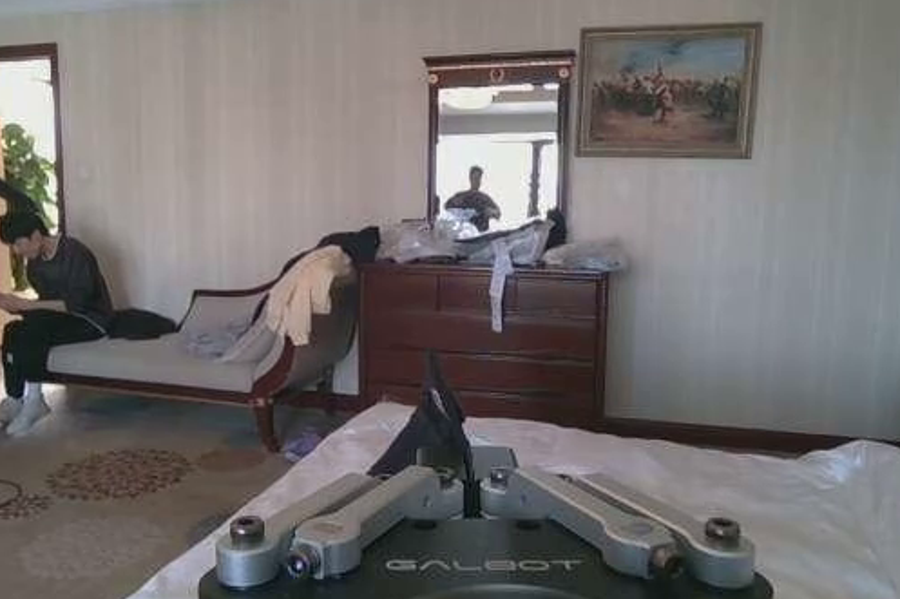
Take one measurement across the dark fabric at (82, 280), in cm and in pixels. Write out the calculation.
Physical size ≈ 40.4 cm
Endpoints: (38, 259), (109, 293)
Apparent size = sqrt((109 - 38)^2 + (293 - 259)^2) = 79 px
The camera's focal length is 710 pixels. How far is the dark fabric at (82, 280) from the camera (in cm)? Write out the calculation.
Depth = focal length * physical size / apparent size = 710 * 40.4 / 79 = 363.1 cm
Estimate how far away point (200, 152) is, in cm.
414.8
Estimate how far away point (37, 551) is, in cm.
236.7
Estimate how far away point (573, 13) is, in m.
3.465
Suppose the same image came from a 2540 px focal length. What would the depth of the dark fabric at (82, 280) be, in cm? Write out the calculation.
Depth = focal length * physical size / apparent size = 2540 * 40.4 / 79 = 1298.9 cm
